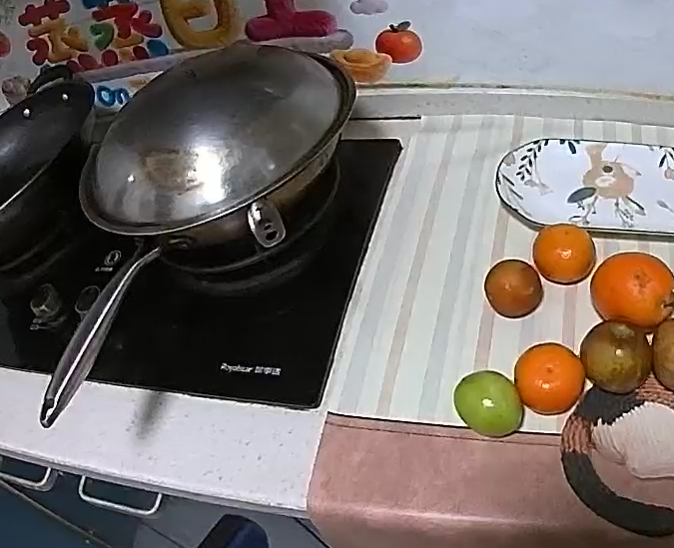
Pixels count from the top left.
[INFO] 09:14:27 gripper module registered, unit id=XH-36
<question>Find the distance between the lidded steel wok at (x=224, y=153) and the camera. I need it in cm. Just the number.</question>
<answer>57</answer>
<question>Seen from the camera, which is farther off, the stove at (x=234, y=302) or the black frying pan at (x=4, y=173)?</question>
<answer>black frying pan</answer>
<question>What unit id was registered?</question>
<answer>The registered unit id is XH-36.</answer>
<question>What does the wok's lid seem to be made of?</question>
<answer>Shiny metal, probably steel</answer>
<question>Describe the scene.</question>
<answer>This is a kitchen counter with a black cooktop on the left, holding a lidded wok and part of another dark pan. On the right, orange, brown and green fruits sit on a striped mat near a decorated plate. Colorful lettering and pictures decorate the wall behind.</answer>
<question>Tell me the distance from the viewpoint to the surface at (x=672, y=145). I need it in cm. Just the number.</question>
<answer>71</answer>
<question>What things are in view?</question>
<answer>There is a black cooktop with a lidded wok and a dark pan, several round fruits, a patterned plate, a striped mat and a ring-shaped woven item.</answer>
